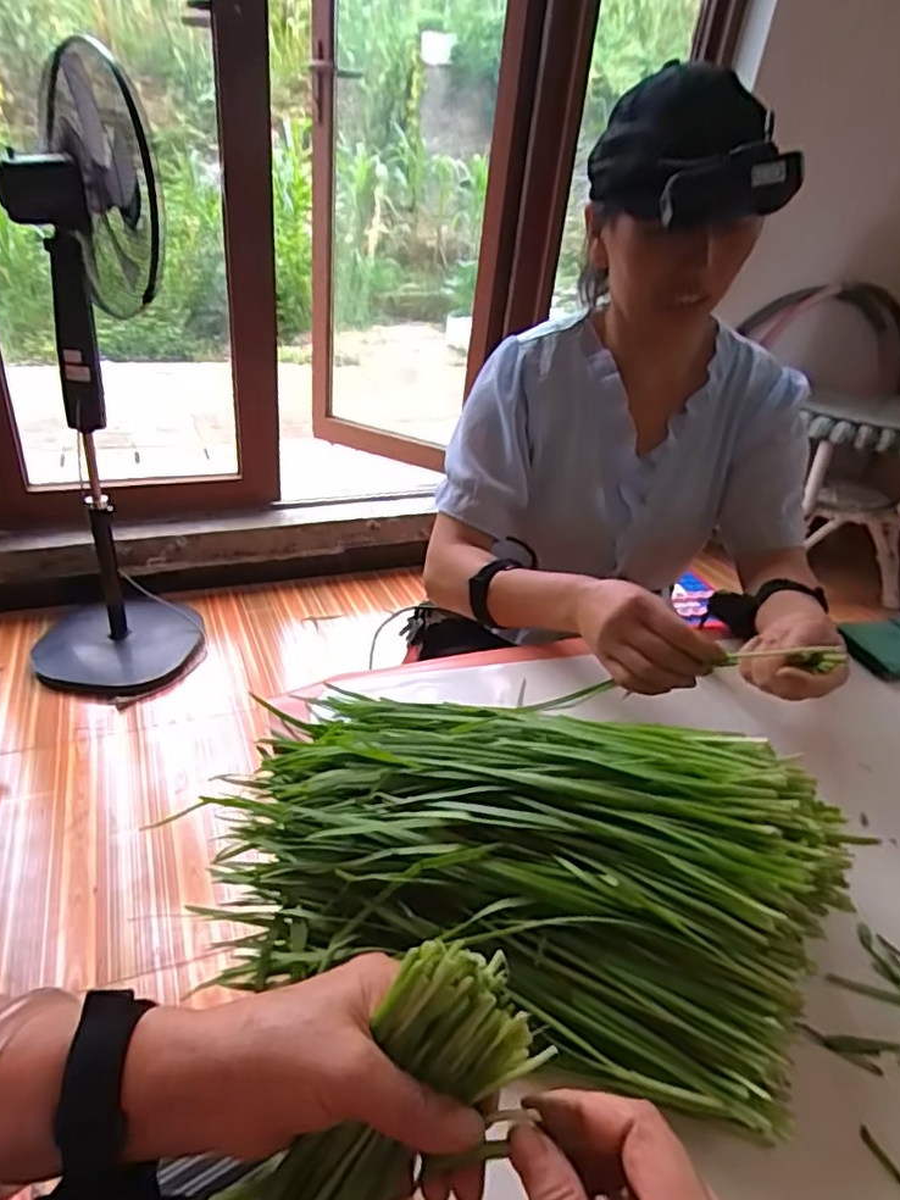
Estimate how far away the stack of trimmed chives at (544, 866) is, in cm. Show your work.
Edges: (202, 800), (807, 973)
Physical size ≈ 38.5 cm
Size in the image = √((807 - 202)² + (973 - 800)²) = 629 px
Focal length ≈ 680 px
Distance = focal length × physical size / size in the image = 680 × 38.5 / 629 = 41.6 cm
